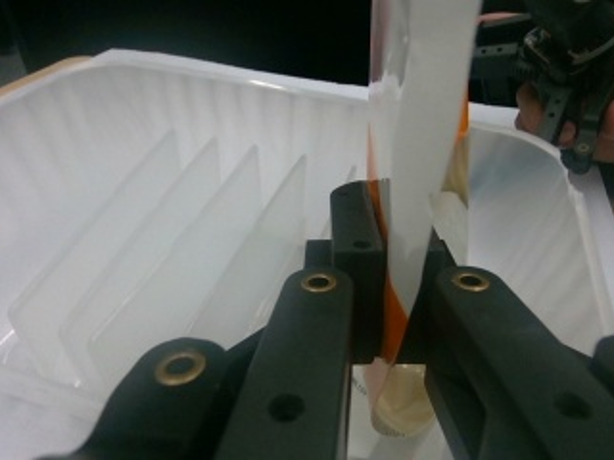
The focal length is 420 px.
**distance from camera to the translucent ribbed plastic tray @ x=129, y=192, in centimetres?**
19.5 cm.

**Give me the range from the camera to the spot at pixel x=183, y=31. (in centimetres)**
103.6 cm.

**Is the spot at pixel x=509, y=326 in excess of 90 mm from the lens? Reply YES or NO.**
NO.

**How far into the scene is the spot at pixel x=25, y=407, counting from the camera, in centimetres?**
18.4 cm.

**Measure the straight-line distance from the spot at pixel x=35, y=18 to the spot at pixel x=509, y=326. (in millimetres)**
1518 mm.

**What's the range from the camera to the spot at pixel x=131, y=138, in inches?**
9.5 in.

